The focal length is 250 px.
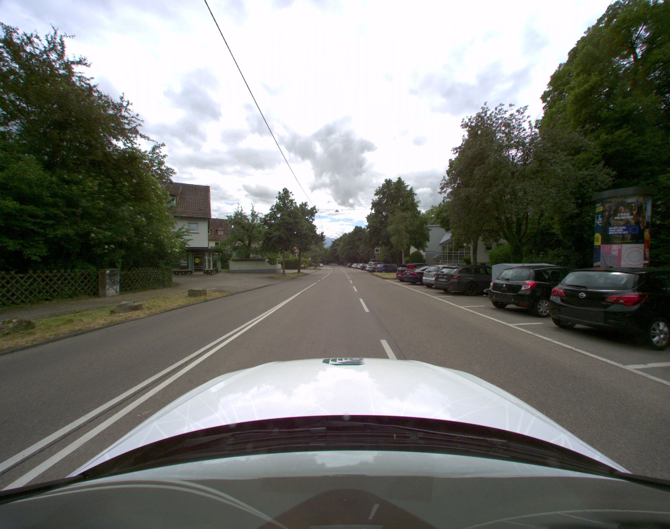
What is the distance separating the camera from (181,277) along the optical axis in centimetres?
2514

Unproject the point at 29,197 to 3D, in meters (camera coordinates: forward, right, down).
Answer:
(7.89, -9.75, -2.02)

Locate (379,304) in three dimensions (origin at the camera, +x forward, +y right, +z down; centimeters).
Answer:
(943, 149, 153)

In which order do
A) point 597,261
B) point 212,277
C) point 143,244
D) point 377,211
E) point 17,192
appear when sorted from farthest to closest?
point 377,211 > point 212,277 > point 143,244 > point 597,261 > point 17,192

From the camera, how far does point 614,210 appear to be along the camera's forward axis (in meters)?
9.18

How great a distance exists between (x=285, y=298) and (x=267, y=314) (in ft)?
11.4

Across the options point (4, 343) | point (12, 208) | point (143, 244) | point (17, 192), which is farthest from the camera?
point (143, 244)

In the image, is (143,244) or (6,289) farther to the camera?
(143,244)

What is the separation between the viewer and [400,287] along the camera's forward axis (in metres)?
15.9

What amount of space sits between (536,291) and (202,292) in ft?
41.8

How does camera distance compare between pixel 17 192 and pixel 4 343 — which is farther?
pixel 17 192

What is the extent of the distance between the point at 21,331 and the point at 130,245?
7.36 meters

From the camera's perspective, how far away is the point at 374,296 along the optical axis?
11.6 meters

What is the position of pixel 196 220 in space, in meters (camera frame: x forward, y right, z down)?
(26.76, -15.24, -4.48)

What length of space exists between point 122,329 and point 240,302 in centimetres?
453

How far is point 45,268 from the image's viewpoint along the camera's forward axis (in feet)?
30.1

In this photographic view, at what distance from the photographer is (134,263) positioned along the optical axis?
542 inches

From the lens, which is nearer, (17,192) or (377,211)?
(17,192)

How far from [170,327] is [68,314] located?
3498mm

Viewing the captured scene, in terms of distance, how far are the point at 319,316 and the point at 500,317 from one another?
16.7 feet

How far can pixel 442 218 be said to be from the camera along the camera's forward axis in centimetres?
3143

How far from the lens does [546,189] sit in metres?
11.0

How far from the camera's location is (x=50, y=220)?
29.0ft
